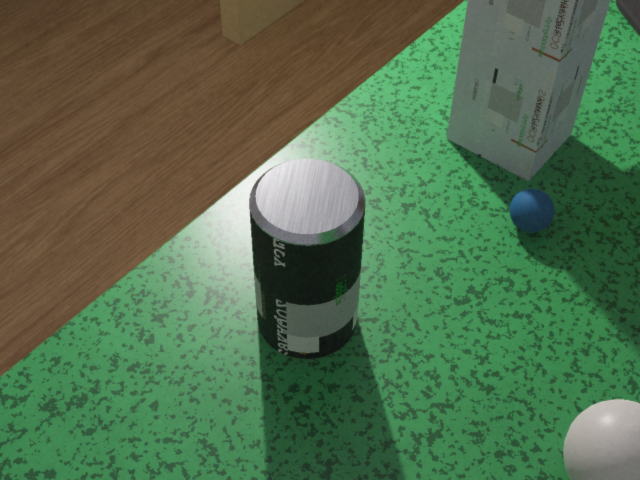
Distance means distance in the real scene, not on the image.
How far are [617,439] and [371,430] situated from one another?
145 millimetres

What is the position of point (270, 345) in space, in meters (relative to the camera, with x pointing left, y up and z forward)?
(0.032, -0.068, 0.600)

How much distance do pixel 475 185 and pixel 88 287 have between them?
3.658ft

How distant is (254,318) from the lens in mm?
620

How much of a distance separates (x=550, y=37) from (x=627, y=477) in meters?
0.28

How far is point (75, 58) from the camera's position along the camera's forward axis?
2.09 m

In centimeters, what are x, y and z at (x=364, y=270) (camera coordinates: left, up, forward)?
(-3.1, -2.1, 64.7)

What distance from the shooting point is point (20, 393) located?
58.1cm

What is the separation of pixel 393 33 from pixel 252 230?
1703 mm

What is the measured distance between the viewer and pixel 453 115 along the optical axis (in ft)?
2.33

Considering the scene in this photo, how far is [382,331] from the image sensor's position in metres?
0.61

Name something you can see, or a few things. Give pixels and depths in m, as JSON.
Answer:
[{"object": "ball", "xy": [532, 210], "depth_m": 0.648}]

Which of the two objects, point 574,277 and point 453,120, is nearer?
point 574,277

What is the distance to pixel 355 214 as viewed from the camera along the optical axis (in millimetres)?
518

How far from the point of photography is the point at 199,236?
26.20 inches

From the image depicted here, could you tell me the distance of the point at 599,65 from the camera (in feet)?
2.60

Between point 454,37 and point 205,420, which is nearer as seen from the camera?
point 205,420
